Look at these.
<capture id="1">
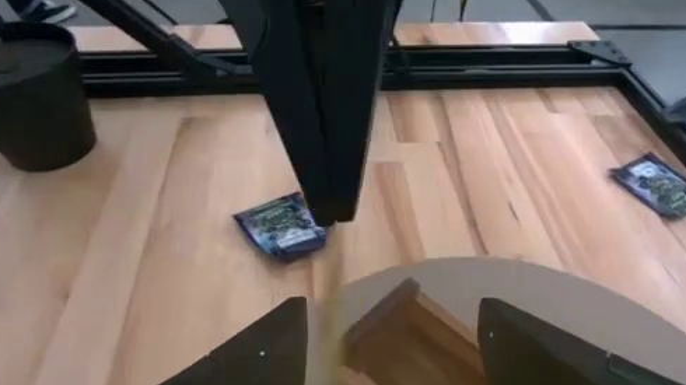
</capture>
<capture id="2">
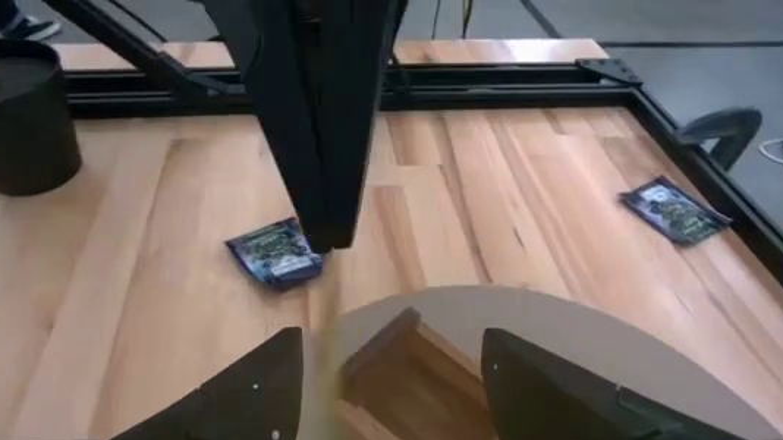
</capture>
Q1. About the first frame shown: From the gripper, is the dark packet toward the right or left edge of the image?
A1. Right

